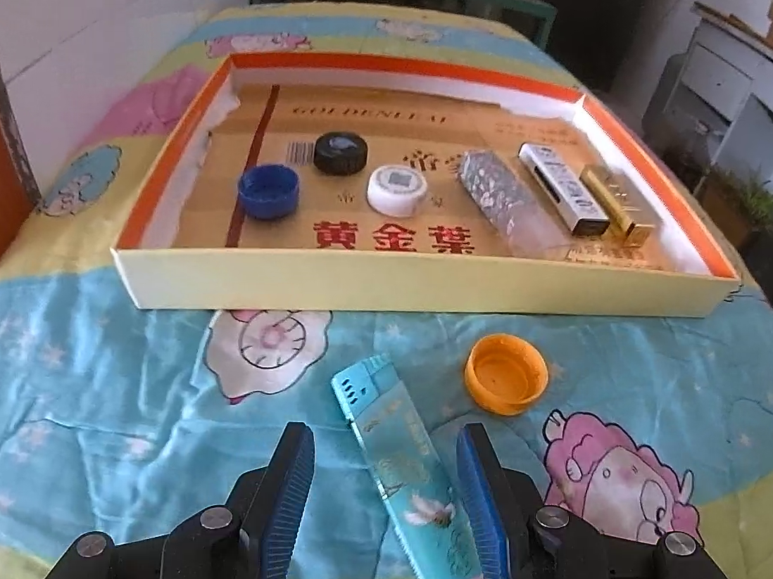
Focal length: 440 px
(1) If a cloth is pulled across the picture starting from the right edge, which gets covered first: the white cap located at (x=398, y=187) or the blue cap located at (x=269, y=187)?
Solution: the white cap
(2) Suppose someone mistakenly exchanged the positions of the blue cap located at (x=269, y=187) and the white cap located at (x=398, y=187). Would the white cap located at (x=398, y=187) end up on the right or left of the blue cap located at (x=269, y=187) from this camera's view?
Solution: left
